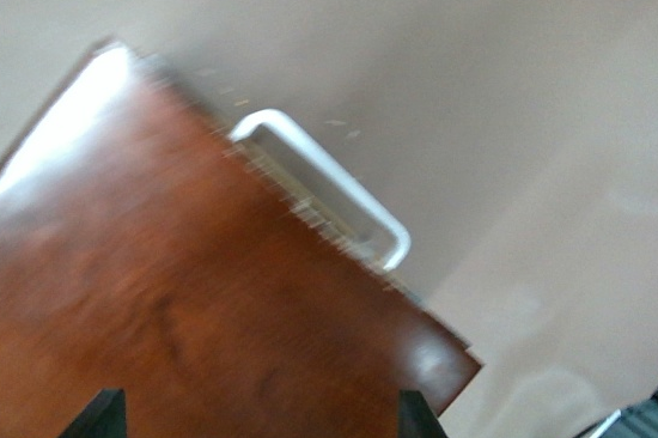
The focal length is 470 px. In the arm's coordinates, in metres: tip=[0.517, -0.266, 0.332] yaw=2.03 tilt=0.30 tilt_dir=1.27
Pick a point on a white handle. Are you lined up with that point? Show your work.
White handle: at (273, 120)
Where the gripper would land: (228, 267)
Offset right in the picture ≈ 0.051 m
Offset up in the picture ≈ 0.081 m
Picture right, in the arm's axes = (cos(yaw), sin(yaw)) = (cos(2.03), sin(2.03)) = (-0.443, 0.896)
Picture up, in the arm's axes = (-sin(yaw), cos(yaw)) = (-0.896, -0.443)
Move = offset right * picture right + offset up * picture up = 0.051 * (-0.443, 0.896) + 0.081 * (-0.896, -0.443) = (-0.095, 0.010) m
Target = tip + move = (0.517, -0.266) + (-0.095, 0.010) = (0.422, -0.256) m
Distance to move = sqrt((-0.095)^2 + 0.010^2) = 0.096 m
Lined up (within 0.02 m)? 0.096 >= 0.02, so no
